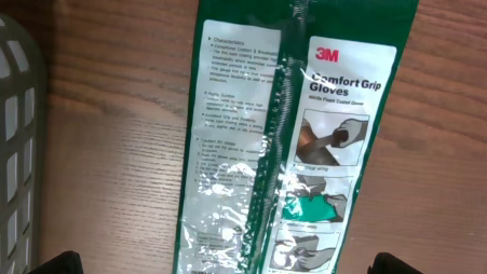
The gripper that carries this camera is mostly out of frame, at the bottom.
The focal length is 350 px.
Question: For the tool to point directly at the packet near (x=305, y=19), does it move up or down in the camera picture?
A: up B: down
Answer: A: up

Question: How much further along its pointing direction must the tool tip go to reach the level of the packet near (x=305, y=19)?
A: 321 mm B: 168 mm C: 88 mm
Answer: B: 168 mm

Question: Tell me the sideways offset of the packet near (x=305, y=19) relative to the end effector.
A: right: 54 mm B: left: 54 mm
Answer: A: right: 54 mm

